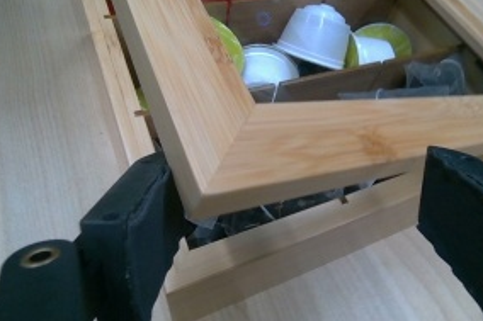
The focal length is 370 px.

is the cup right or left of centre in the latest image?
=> right
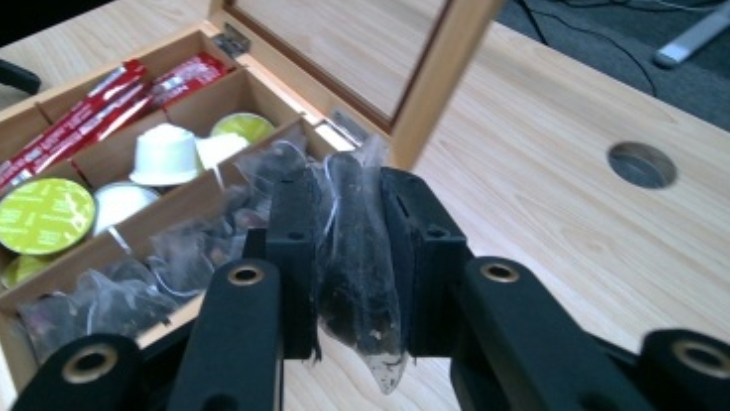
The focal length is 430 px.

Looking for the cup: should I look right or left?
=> left
